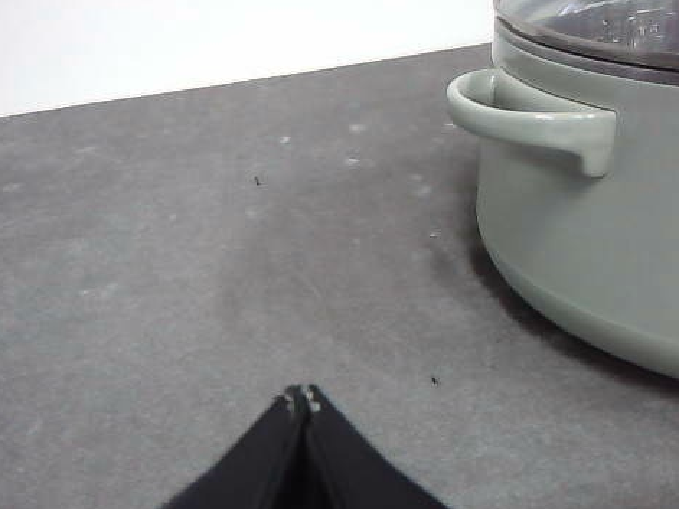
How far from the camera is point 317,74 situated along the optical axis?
2.417 feet

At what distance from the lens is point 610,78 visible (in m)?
0.234

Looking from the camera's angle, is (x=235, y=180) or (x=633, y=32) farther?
(x=235, y=180)

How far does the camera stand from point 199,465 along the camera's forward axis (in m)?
0.273

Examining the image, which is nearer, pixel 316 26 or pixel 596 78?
pixel 596 78

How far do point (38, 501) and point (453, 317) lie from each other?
8.36 inches

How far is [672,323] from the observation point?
0.254m

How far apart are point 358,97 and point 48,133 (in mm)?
322

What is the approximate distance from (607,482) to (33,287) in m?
0.340

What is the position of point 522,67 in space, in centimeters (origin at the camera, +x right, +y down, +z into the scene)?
(7.2, -7.4, 26.8)

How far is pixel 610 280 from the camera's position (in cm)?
26.5

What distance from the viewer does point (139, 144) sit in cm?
60.8

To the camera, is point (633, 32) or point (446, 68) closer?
point (633, 32)

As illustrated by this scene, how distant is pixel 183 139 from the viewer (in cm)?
60.7

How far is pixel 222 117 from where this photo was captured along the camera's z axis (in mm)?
648

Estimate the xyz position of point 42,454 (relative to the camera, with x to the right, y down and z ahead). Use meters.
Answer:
(-0.133, 0.090, 0.285)

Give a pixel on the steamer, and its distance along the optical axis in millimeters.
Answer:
(637, 204), 243 millimeters

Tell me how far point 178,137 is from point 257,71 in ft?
0.604
